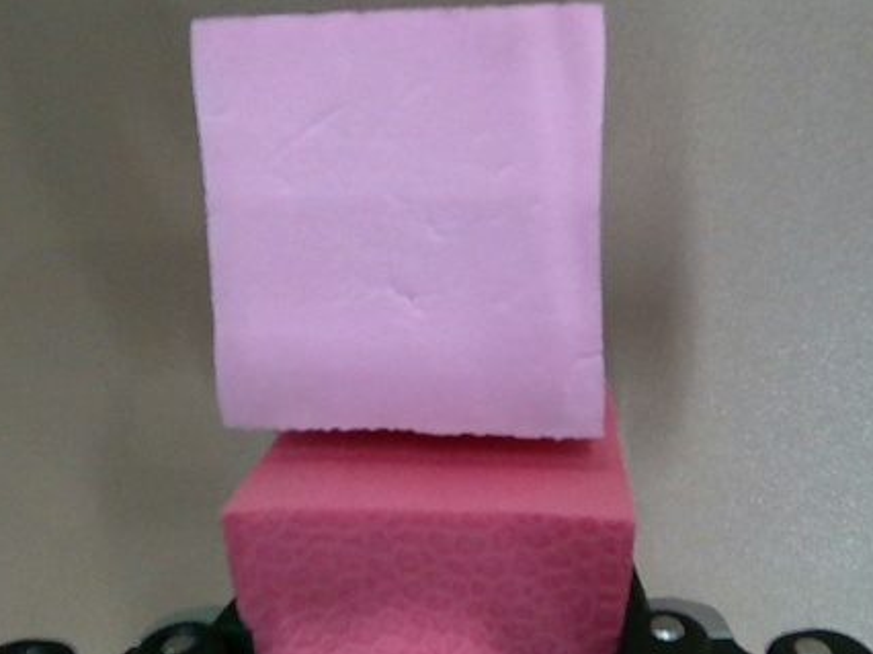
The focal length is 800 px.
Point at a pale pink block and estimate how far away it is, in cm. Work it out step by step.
Pixel: (404, 158)
Edge pixels: (398, 11), (398, 429)
Apparent size = 429 − 11 = 418 px
True size ≈ 6.2 cm
Depth = focal length × true size ÷ apparent size = 800 × 6.2 ÷ 418 = 11.9 cm
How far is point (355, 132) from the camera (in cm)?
11.7
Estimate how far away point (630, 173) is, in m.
0.17
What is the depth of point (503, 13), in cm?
11.2
